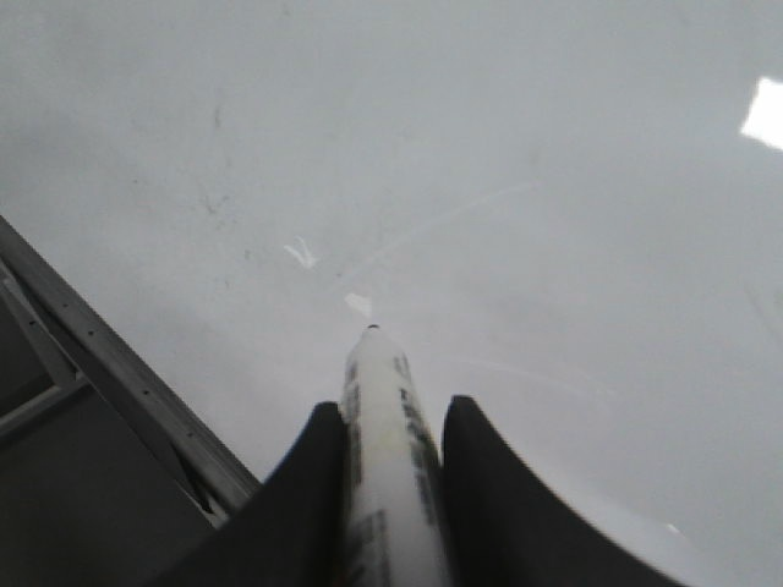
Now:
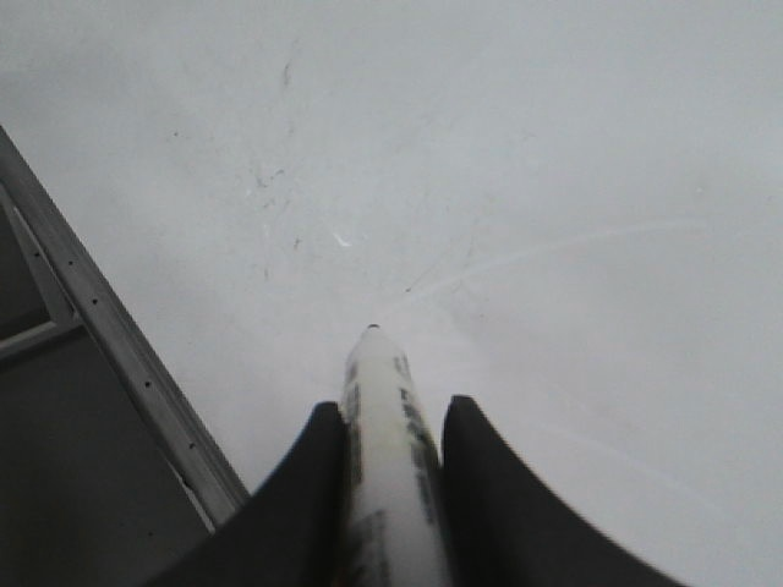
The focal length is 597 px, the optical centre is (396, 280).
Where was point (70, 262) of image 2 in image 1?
[64, 305]
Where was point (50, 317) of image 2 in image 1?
[53, 381]
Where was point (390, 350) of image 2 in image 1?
[332, 324]
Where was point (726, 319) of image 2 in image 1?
[567, 250]
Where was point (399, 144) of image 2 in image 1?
[314, 160]
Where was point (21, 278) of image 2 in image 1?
[21, 344]
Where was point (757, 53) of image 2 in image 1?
[562, 44]
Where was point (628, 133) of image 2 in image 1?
[480, 122]
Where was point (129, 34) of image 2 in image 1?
[82, 105]
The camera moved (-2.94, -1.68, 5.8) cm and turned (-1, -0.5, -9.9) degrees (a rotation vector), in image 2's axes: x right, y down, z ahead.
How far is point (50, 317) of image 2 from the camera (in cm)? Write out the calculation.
Same point in image 1: (53, 381)
Lens distortion: small
Without the rotation = (53, 381) rotated by (1, 0.5, 9.9) degrees = (49, 310)
Parallax in y = 310 - 317 = -7 px, too small to triangulate
Depth by eye ~ 120.9 cm
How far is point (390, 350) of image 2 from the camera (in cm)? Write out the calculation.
Same point in image 1: (332, 324)
Lens distortion: small
Without the rotation = (332, 324) rotated by (1, 0.5, 9.9) degrees = (332, 302)
Parallax in x = 332 - 390 = -58 px
Pixels from centre = 332 - 396 = -64 px
Depth = (focal length * move right - pixels from centre * move ahead) / parallax = (597 * (-2.94) - (-64) * 5.8) / (-58) = (-1755.18 - (-371.2)) / (-58) = -1383.98 / (-58) = 23.9 cm
